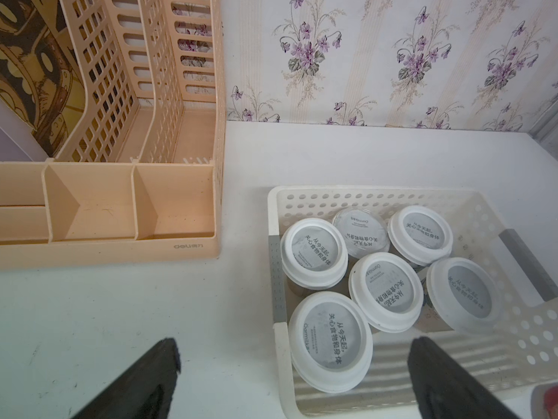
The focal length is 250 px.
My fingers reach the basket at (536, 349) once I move 25.9 centimetres right, 16.3 centimetres down and 11.4 centimetres forward.
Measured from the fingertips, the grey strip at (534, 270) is 31.8 centimetres away.
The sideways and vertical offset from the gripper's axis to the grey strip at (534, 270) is 26.1 centimetres right and 9.5 centimetres down.
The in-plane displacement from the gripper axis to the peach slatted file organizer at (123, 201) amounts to 20.4 centimetres left and 4.2 centimetres down.
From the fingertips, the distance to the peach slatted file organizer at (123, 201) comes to 29.5 centimetres.
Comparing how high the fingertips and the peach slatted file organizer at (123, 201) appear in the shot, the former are lower.
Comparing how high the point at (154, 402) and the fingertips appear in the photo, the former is lower.
